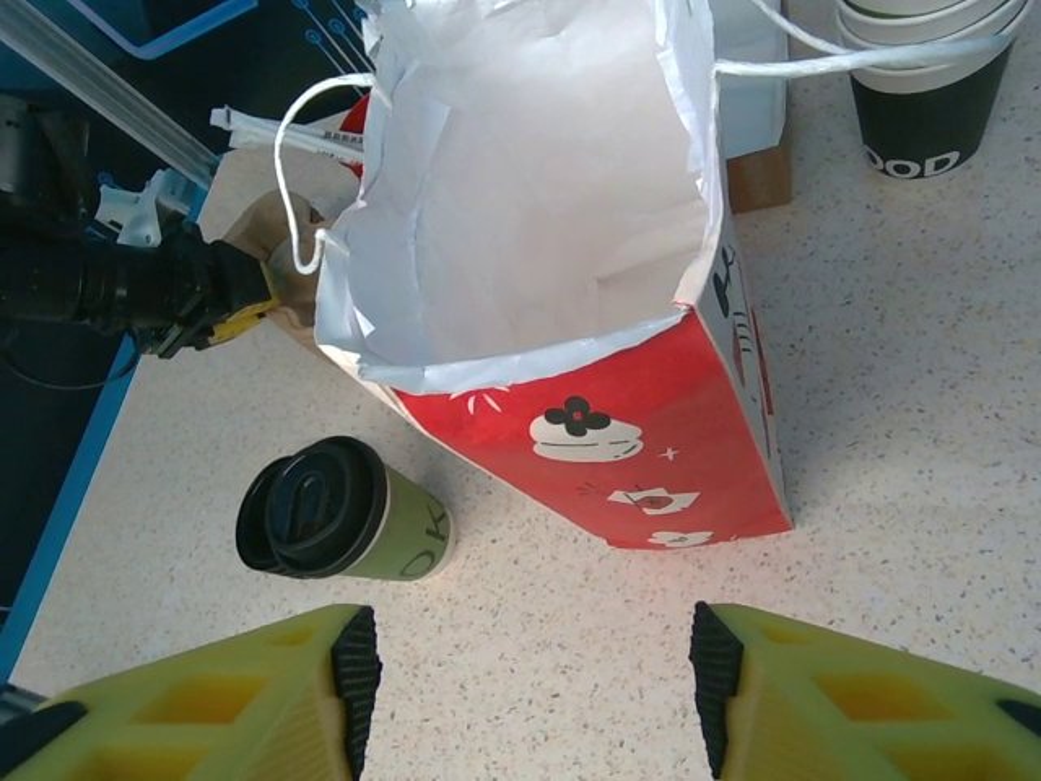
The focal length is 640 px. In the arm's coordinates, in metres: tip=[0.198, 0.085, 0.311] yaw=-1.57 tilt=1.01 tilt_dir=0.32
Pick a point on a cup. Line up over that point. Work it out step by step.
Cup: at (327, 511)
Going straight down, the gripper lands at: (791, 693)
Gap right in the image ≈ -0.226 m
Gap up in the image ≈ 0.100 m
Image right, in the arm's axes = (cos(yaw), sin(yaw)) = (cos(-1.57), sin(-1.57)) = (0.001, -1.000)
Image up, in the arm's axes = (-sin(yaw), cos(yaw)) = (1.000, 0.001)
Move = gap right × image right + gap up × image up = -0.226 × (0.001, -1.000) + 0.100 × (1.000, 0.001) = (0.100, 0.226) m
Goal = tip + move = (0.198, 0.085) + (0.100, 0.226) = (0.298, 0.311) m
Distance to move = √(0.100² + 0.226²) = 0.247 m
Lined up before moving (within 0.02 m)? 0.247 ≥ 0.02, so no
